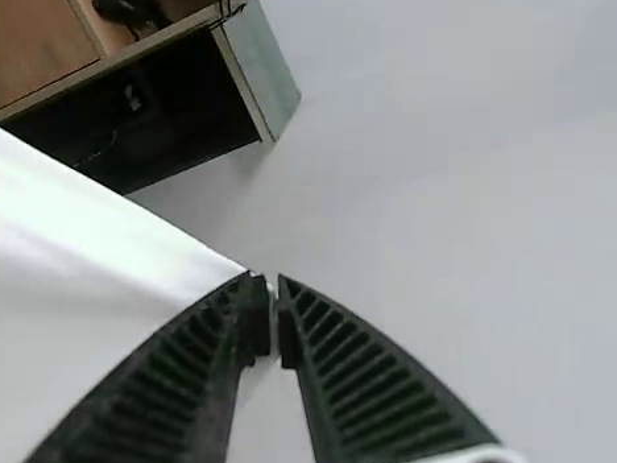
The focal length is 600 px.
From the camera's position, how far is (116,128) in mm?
1375

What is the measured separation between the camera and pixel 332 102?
4.370 feet

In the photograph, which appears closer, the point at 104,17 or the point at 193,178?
the point at 104,17

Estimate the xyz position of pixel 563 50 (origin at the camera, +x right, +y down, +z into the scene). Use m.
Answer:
(0.416, -0.295, 0.964)

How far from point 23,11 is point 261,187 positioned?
52.5 cm

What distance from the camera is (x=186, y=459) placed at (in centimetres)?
8.6

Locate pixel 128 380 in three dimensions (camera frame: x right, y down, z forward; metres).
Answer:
(-0.028, 0.024, 0.096)

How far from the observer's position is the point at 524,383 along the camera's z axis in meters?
0.571

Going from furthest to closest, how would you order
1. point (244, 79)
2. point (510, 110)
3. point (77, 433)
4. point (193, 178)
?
point (193, 178)
point (244, 79)
point (510, 110)
point (77, 433)

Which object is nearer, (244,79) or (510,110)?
(510,110)

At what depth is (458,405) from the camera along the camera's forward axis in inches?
3.74

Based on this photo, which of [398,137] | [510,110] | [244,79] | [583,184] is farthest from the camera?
[244,79]

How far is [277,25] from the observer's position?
1365mm

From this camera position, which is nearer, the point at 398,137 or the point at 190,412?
the point at 190,412

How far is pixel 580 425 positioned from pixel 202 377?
1.625 feet

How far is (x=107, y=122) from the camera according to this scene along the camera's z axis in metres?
1.357

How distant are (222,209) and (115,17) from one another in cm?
43.8

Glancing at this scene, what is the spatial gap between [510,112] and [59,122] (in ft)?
3.160

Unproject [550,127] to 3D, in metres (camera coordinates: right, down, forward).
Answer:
(0.342, -0.148, 0.840)

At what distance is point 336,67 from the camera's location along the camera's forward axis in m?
1.384

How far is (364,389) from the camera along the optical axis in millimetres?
99

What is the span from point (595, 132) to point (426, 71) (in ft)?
1.520

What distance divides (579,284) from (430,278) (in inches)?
7.32
